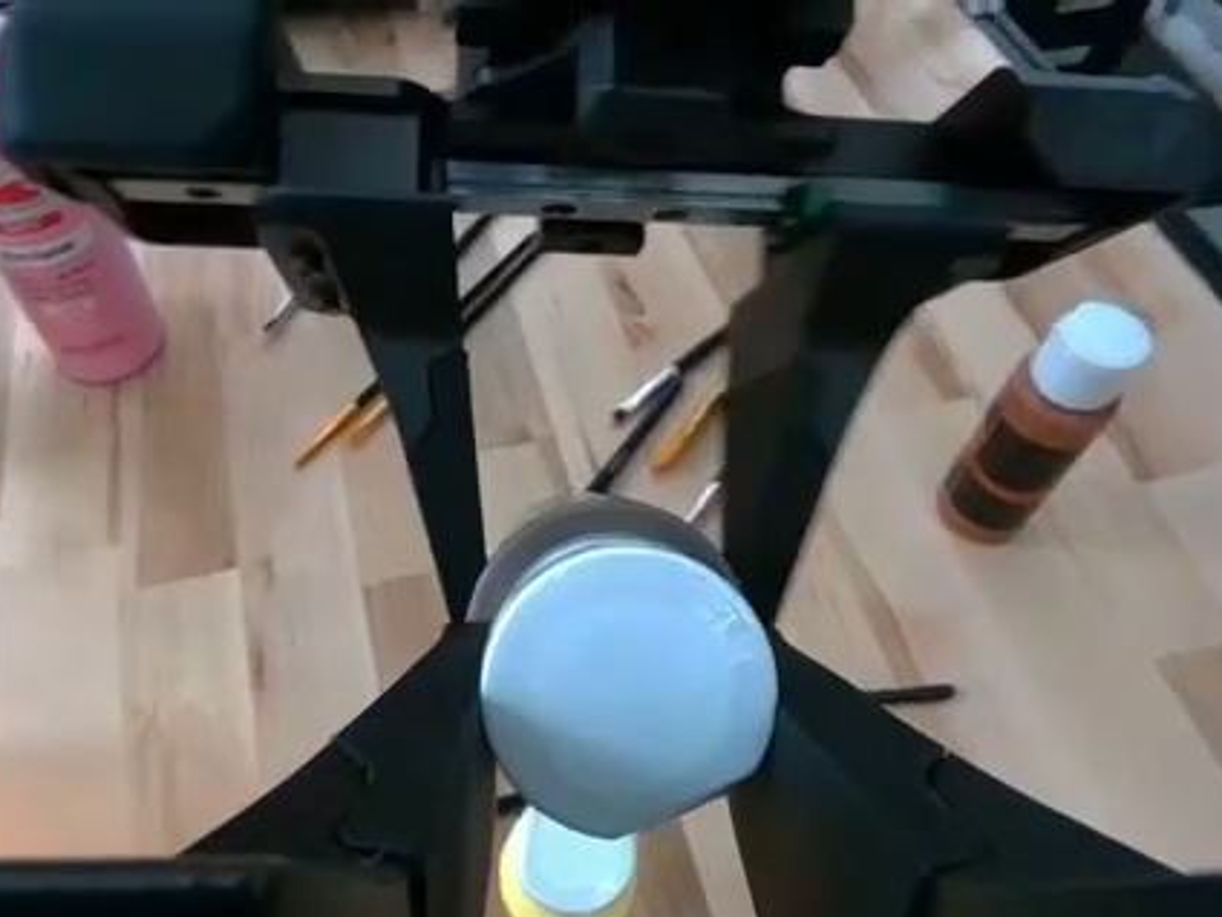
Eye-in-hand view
Query: Is the white cap at [1093, 350] too big across to fit between gripper fingers set to 5 centimetres?
Result: no
Query: Which way sideways should the white cap at [1093, 350] move so that it sits halfway across the photo horizontally?
Result: left
Query: Compared to the magenta bottle, does the white cap at [1093, 350] lie to the left or the right in this wrist-camera image?
Result: right
